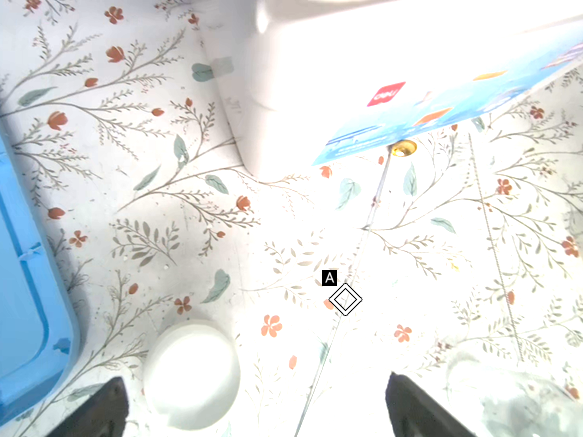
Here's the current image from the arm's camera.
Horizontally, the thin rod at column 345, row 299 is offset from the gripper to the right.
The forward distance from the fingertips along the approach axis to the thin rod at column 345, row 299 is 4.2 in.
